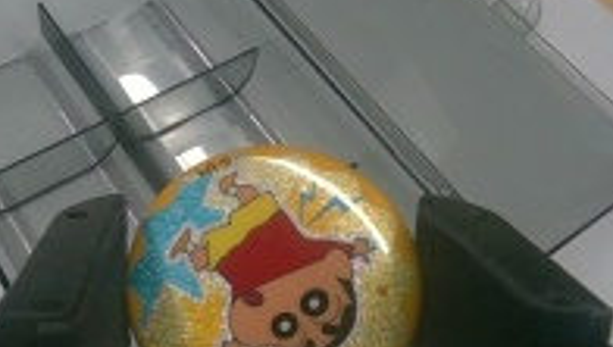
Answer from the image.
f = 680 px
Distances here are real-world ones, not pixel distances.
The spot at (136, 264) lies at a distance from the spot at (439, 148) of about 0.21 m.
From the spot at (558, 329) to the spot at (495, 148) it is 0.23 m.
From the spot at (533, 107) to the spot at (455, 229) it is 0.23 m.
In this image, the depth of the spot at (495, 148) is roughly 0.29 m.
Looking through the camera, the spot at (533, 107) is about 0.30 m away.
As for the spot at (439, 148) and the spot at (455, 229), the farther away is the spot at (439, 148).
